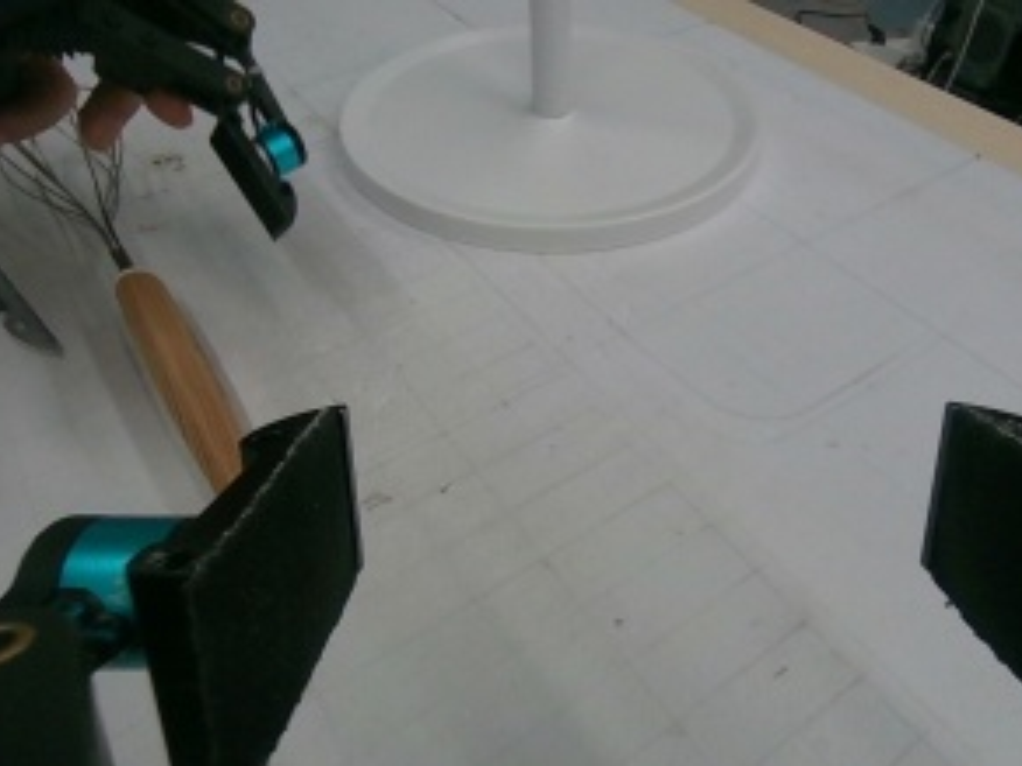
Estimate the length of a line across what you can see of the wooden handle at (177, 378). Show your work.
Physical size ≈ 1.7 cm
Opposite edges: (160, 388), (209, 361)
Size in the image = √((209 − 160)² + (388 − 361)²) = 56 px
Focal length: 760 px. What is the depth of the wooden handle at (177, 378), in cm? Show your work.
Distance = focal length × physical size / size in the image = 760 × 1.7 / 56 = 23.1 cm
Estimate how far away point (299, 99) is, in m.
0.406
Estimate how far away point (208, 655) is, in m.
0.064
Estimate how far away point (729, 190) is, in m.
0.340
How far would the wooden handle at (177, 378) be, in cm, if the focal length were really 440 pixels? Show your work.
Distance = focal length × physical size / size in the image = 440 × 1.7 / 56 = 13.4 cm
